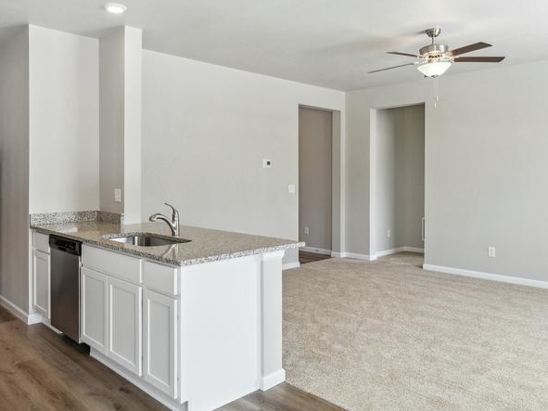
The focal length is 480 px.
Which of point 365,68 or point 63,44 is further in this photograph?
point 365,68

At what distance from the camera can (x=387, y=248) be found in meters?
8.07

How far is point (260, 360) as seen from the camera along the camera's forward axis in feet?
9.41

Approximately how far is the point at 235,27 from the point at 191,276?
104 inches

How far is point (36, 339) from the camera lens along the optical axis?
3.61 metres

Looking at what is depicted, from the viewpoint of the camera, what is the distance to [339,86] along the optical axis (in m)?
7.23

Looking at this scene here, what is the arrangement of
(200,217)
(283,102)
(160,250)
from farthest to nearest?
(283,102), (200,217), (160,250)

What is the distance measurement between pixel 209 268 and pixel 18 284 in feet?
8.49

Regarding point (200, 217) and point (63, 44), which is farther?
point (200, 217)

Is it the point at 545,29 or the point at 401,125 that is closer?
the point at 545,29

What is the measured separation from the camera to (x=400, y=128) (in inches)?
325

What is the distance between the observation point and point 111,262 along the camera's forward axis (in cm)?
291

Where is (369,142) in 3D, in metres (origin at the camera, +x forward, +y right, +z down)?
(7.49, 1.42, -0.94)

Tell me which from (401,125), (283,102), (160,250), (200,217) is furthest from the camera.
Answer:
(401,125)

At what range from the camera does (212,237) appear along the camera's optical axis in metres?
3.27

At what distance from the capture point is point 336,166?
7786 millimetres

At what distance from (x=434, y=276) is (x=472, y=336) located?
2.52 metres

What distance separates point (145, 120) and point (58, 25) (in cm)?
133

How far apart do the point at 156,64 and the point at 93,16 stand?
4.47 ft

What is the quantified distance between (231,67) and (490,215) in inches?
147

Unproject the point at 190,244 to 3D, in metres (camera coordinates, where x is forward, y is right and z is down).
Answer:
(2.91, -0.51, 0.24)

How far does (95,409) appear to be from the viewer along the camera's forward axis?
254 centimetres

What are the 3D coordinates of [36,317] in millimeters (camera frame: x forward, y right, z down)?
(3980, -2052, 969)
